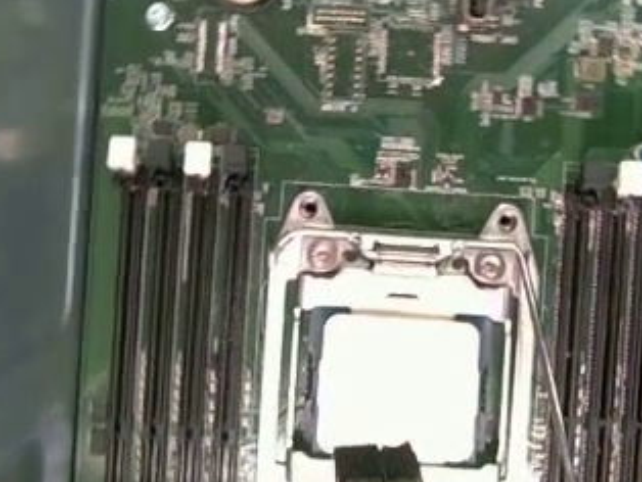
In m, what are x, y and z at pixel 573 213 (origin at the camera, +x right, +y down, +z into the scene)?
(0.070, -0.008, 0.225)

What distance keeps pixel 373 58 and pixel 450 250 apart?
0.058 metres

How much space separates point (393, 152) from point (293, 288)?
0.156ft

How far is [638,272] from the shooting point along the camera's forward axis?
0.738 feet

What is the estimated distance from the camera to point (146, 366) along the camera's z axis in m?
0.233

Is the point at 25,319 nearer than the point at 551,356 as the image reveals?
Yes

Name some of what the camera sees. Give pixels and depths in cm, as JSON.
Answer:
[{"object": "cpu", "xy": [399, 387], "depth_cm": 22.6}, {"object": "green motherboard", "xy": [399, 45], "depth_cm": 22.6}]

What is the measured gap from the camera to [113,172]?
218mm

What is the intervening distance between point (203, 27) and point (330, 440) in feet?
0.396

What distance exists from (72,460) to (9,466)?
0.125ft

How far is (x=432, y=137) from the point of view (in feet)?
0.747

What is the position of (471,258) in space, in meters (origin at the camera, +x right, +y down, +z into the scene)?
(0.041, 0.004, 0.225)

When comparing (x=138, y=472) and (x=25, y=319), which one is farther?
(x=138, y=472)

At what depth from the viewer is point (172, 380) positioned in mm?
237

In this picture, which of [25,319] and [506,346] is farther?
[506,346]

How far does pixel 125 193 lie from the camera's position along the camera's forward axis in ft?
0.748

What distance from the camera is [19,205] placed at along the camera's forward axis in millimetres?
193

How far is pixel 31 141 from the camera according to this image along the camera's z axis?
0.196 meters
